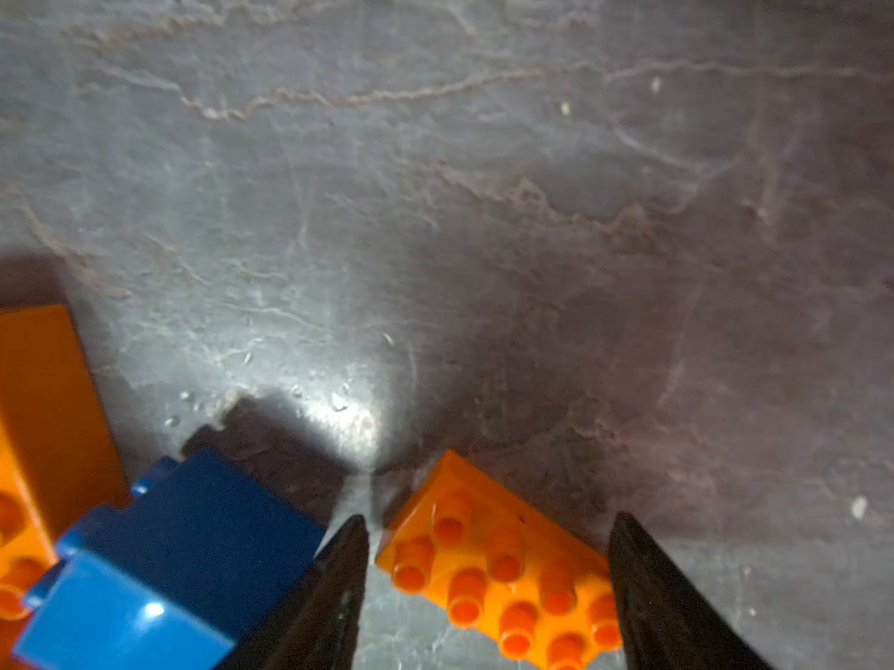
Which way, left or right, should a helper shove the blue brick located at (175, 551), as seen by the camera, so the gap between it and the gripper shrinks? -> Right.
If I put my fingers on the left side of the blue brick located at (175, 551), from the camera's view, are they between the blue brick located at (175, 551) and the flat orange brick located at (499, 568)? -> No.
